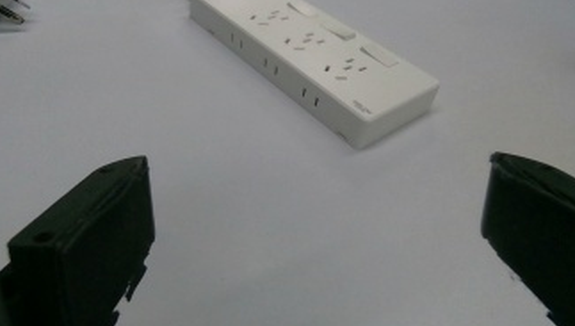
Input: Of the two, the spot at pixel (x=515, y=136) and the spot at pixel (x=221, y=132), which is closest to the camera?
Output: The spot at pixel (x=221, y=132)
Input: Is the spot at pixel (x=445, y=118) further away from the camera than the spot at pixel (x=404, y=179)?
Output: Yes
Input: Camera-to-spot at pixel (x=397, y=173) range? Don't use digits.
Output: Twenty-four centimetres
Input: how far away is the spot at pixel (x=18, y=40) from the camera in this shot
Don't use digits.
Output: Twenty-nine centimetres
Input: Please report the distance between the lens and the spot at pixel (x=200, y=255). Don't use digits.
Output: Eighteen centimetres
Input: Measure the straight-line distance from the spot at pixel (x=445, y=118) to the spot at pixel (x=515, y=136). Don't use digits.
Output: Five centimetres
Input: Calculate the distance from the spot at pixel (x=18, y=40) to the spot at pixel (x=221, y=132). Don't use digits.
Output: Nineteen centimetres
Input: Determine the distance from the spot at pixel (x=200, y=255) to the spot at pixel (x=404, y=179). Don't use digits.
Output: Thirteen centimetres
